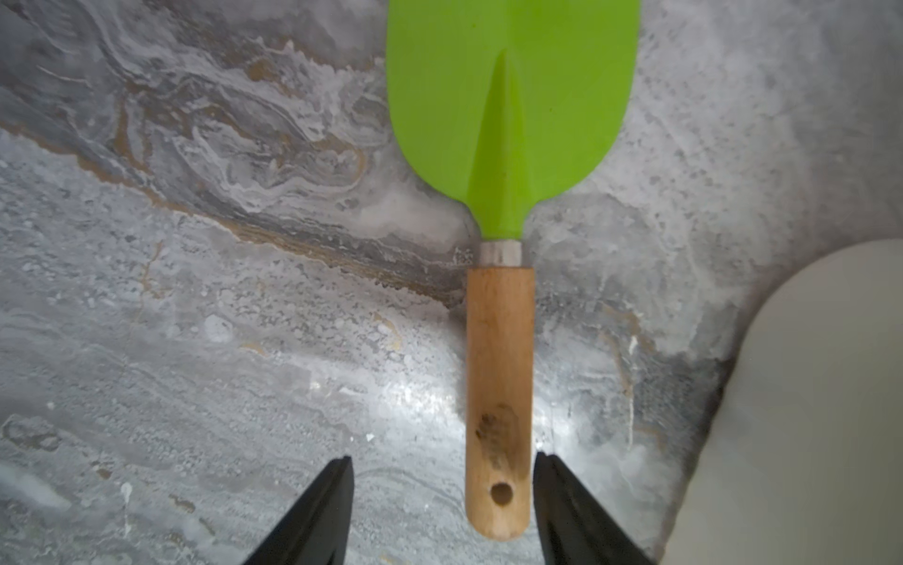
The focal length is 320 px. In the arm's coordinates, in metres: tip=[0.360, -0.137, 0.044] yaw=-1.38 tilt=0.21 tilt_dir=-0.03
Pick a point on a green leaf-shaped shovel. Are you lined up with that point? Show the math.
Green leaf-shaped shovel: pixel (509, 75)
Going straight down, the gripper lands at: (439, 403)
Error right in the image ≈ 0.019 m
Error up in the image ≈ 0.105 m
Image right, in the arm's axes = (cos(yaw), sin(yaw)) = (cos(-1.38), sin(-1.38)) = (0.190, -0.982)
Image up, in the arm's axes = (-sin(yaw), cos(yaw)) = (0.982, 0.190)
Move = error right * image right + error up * image up = 0.019 * (0.190, -0.982) + 0.105 * (0.982, 0.190) = (0.107, 0.001) m
New position = tip + move = (0.360, -0.137) + (0.107, 0.001) = (0.467, -0.136) m
Distance to move = sqrt(0.107^2 + 0.001^2) = 0.107 m
Lined up (within 0.02 m)? 0.107 >= 0.02, so no
